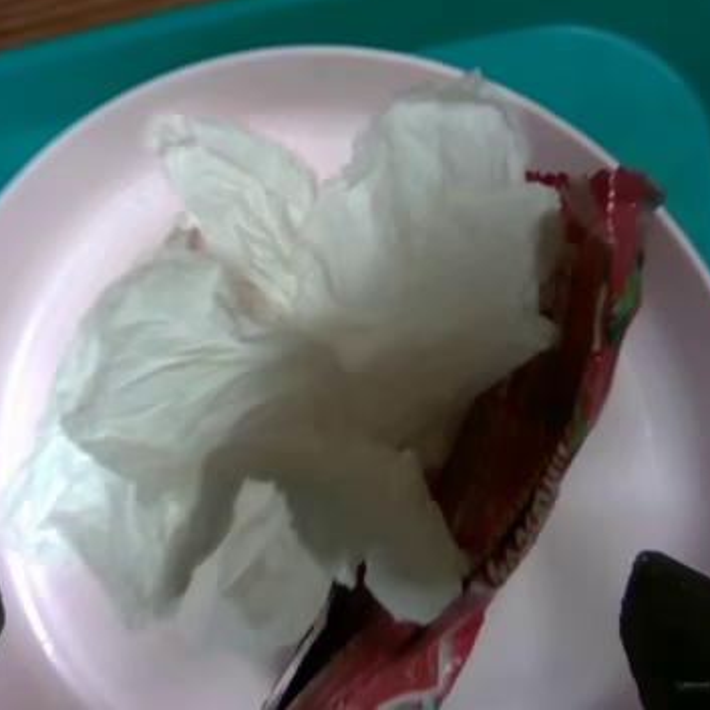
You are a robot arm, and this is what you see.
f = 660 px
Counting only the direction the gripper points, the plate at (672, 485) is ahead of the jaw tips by 0.037 m.
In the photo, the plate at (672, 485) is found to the right of the gripper.
